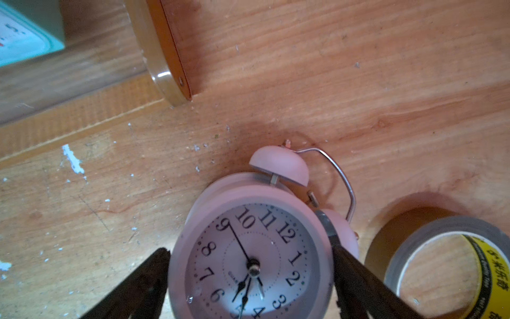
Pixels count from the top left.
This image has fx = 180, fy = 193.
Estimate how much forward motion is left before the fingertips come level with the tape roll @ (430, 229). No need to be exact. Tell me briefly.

Looks like 23 millimeters.

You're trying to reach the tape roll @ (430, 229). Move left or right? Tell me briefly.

It's right for the tape roll @ (430, 229).

